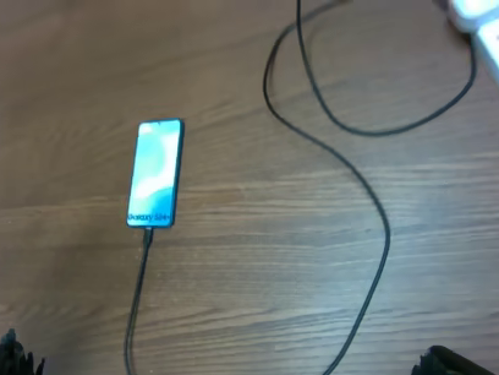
Q: What's the camera depth reading for the smartphone at 160,134 (cm)? A rough figure will do. Tell me briefly.
A: About 58 cm.
Q: What is the real-world size of the smartphone at 160,134 at its longest (cm)? A rough figure will do. Tell me briefly.
A: Roughly 16 cm.
